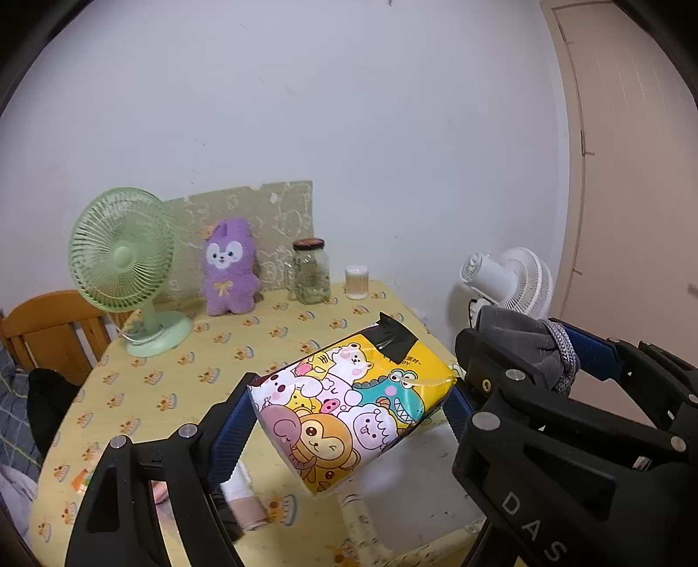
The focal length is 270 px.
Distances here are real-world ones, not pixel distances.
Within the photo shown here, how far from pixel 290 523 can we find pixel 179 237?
0.66 meters

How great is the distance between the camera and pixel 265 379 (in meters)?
0.10

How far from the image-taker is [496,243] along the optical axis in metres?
0.84

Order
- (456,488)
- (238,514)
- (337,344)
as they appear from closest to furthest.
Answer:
(337,344), (238,514), (456,488)

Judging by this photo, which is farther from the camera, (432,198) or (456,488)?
(432,198)

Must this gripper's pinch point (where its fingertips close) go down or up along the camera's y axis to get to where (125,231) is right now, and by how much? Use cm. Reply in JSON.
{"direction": "up", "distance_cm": 15.4}

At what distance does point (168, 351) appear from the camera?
17.24 inches

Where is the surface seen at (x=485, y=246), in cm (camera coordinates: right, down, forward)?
(45.8, -20.3, 82.8)

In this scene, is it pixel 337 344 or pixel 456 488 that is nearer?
pixel 337 344

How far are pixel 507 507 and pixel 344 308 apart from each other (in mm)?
564

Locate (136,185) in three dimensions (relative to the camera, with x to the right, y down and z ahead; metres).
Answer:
(-0.551, -0.307, 0.469)

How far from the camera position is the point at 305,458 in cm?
7.7

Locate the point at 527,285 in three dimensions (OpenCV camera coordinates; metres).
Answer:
(0.484, -0.053, 0.626)

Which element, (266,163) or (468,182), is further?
(468,182)

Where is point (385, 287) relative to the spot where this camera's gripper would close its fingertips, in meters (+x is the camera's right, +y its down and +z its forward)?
(0.090, -0.082, 0.572)

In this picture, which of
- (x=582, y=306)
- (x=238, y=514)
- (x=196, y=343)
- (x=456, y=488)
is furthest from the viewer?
(x=582, y=306)

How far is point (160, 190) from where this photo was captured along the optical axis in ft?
1.64

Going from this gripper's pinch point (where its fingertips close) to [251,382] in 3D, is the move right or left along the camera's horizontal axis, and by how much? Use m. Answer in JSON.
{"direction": "left", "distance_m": 0.040}

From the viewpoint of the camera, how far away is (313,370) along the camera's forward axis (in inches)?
4.04

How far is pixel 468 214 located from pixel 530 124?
0.50 m

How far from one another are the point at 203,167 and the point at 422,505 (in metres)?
0.75

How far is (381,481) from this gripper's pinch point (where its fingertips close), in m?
0.17

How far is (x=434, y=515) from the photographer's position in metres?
0.19

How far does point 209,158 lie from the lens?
1.681ft

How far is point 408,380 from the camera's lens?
0.320ft

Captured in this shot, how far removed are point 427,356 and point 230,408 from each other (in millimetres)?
79

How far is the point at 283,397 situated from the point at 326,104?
689mm
